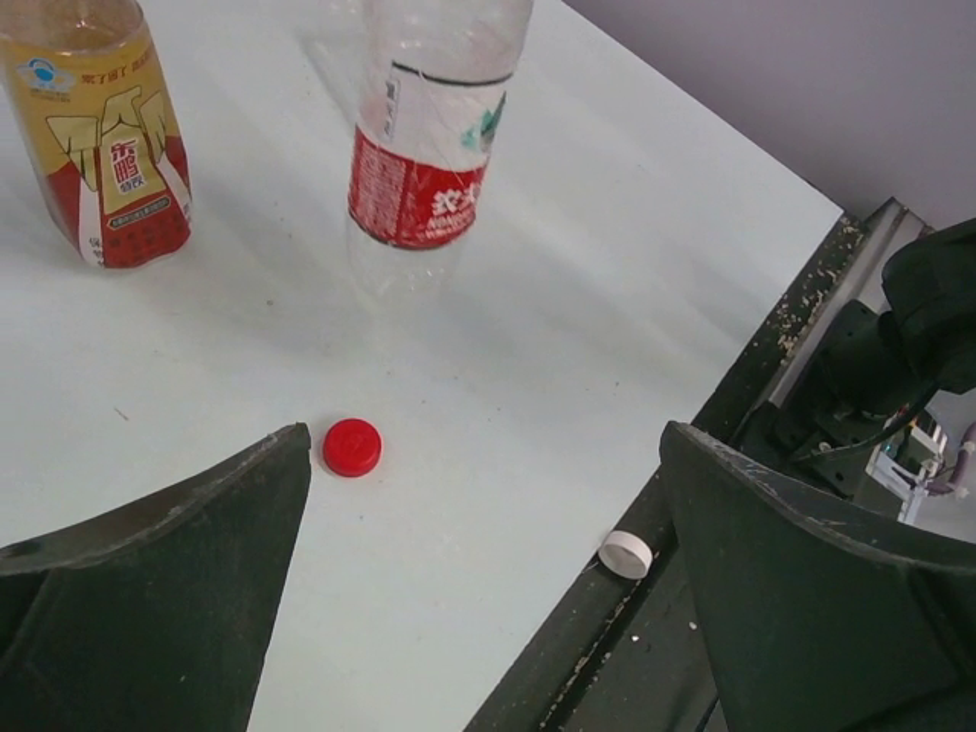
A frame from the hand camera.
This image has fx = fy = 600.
The white cap near (629, 557) is fixed in place; which horizontal direction should the red cap near (354, 443) be shifted to reach it? Format: JSON -> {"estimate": "right"}
To get to the red cap near (354, 443), what vertical direction in the photo does the white cap near (629, 557) need to move in? Format: JSON -> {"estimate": "up"}
